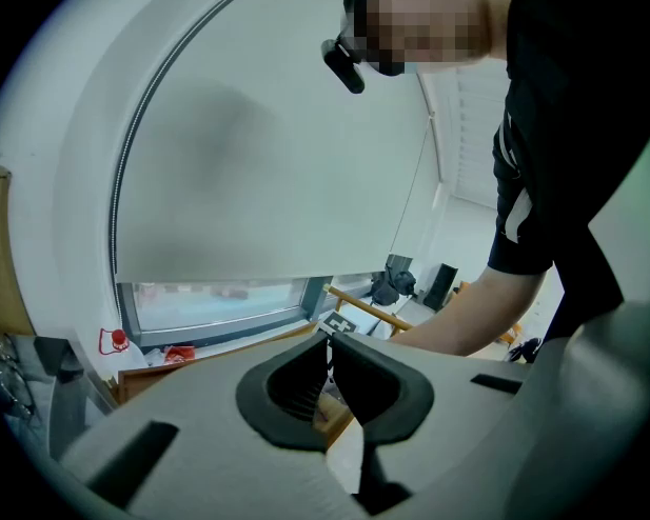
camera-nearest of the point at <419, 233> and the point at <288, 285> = point at <288, 285>
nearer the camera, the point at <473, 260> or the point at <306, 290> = point at <306, 290>
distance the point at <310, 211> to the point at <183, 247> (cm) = 43
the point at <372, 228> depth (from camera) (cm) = 103
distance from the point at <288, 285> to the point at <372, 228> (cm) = 69
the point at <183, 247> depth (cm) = 32
